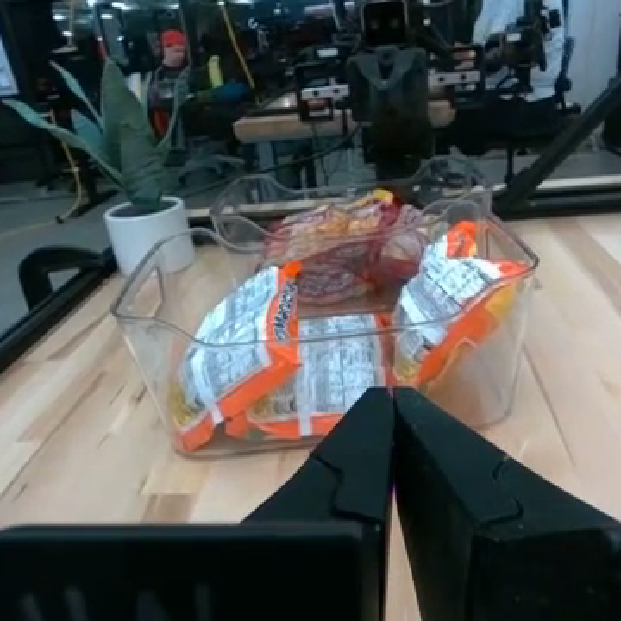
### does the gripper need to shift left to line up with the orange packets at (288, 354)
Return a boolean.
true

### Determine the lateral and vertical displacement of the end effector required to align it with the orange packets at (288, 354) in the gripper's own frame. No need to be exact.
left 2 inches and down 4 inches

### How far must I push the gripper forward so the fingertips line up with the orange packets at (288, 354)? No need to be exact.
about 9 inches

